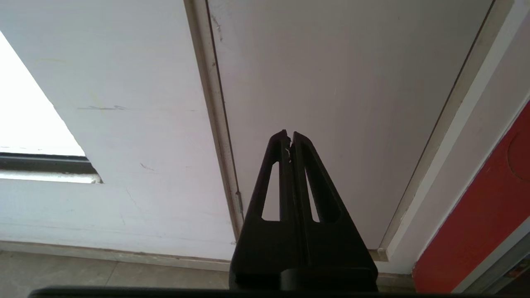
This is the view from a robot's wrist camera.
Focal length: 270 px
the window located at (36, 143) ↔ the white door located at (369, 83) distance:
41 inches
